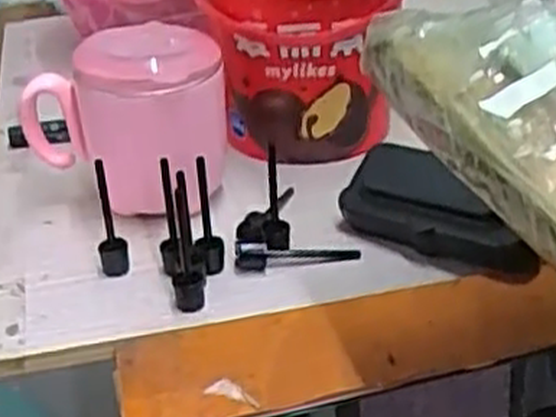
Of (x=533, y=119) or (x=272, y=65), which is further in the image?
(x=272, y=65)

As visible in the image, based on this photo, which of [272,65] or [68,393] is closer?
[272,65]

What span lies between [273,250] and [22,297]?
5.10 inches

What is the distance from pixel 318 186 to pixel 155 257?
0.116 m

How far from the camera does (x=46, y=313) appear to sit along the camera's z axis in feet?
1.490

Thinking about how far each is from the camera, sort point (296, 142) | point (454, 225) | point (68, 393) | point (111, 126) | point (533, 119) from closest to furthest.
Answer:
1. point (533, 119)
2. point (454, 225)
3. point (111, 126)
4. point (296, 142)
5. point (68, 393)

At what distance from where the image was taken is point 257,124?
1.797ft

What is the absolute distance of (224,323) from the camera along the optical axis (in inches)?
16.99

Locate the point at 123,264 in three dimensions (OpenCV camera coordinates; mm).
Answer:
(-79, 29, 471)

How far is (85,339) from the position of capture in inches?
16.79

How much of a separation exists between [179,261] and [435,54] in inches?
7.39

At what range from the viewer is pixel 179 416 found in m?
0.377

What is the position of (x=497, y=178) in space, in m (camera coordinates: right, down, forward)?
(0.062, -0.009, 0.262)

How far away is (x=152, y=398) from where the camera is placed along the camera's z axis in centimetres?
38.7

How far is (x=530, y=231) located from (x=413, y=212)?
0.217 metres

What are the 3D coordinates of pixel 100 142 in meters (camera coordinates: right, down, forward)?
(-0.100, -0.037, 0.518)

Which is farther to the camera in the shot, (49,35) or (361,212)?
(49,35)

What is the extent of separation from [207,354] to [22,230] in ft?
0.528

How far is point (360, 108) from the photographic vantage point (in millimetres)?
539

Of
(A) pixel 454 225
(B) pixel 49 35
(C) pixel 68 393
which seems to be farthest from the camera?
(C) pixel 68 393

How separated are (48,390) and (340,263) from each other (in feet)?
3.628

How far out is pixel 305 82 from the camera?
52.5cm

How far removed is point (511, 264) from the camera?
44.0 cm
